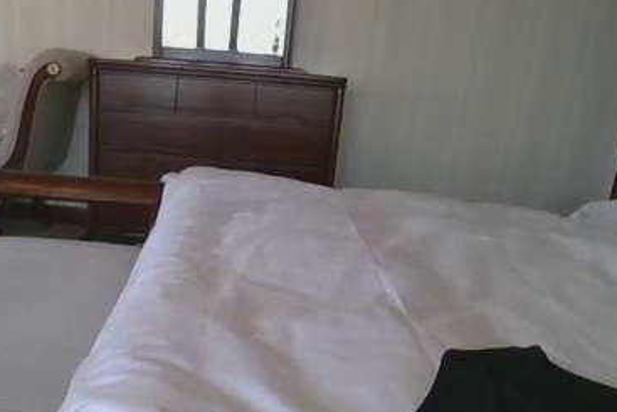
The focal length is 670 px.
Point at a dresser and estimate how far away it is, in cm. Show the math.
Location: (165, 116)
Edges: (91, 118), (338, 124)
Span in the image = sqrt((338 - 91)^2 + (124 - 118)^2) = 247 px
Real span ≈ 109.8 cm
Depth = focal length * real span / span in the image = 670 * 109.8 / 247 = 297.8 cm
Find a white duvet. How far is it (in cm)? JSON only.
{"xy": [259, 369], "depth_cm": 56.7}
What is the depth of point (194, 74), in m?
2.885
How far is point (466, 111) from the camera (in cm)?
337.4
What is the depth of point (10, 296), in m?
1.180
